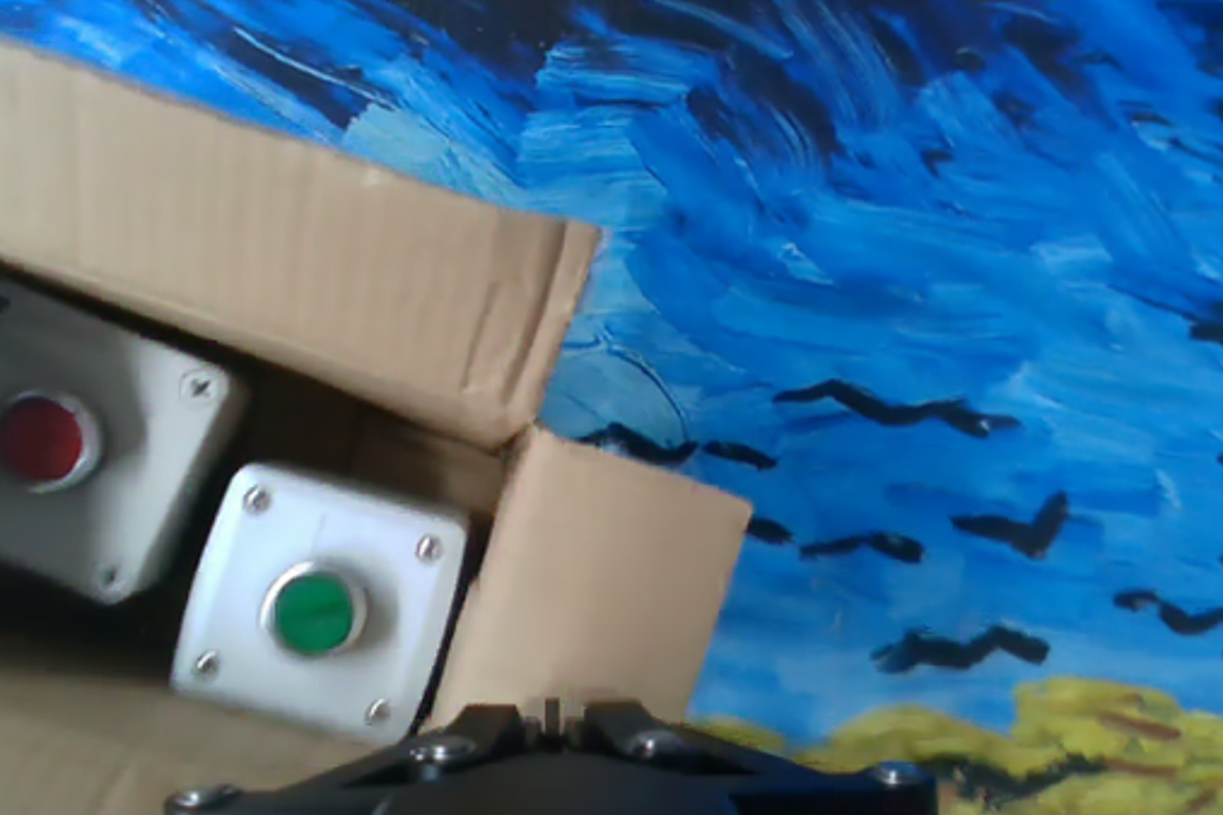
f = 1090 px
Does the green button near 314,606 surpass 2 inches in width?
No.
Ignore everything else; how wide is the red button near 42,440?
About 1.1 inches.
